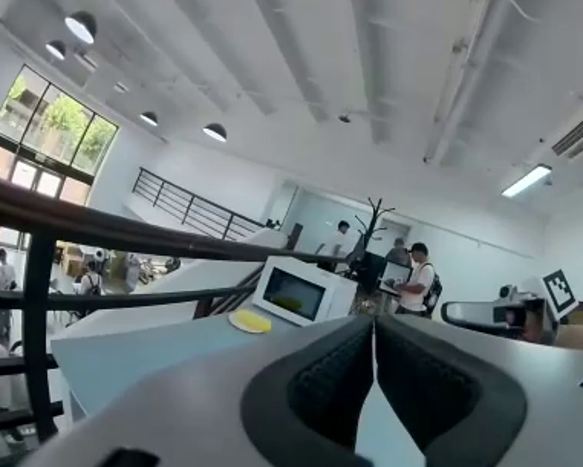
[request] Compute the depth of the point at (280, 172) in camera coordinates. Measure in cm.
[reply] It's roughly 533.5 cm from the lens.
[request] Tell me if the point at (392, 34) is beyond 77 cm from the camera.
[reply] Yes.
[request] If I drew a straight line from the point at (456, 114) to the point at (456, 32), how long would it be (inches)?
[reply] Estimated: 44.5 in.
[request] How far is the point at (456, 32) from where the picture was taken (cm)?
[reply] 135.5 cm, roughly.
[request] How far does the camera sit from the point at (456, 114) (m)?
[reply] Its depth is about 2.215 m.
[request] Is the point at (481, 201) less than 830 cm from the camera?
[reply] Yes.
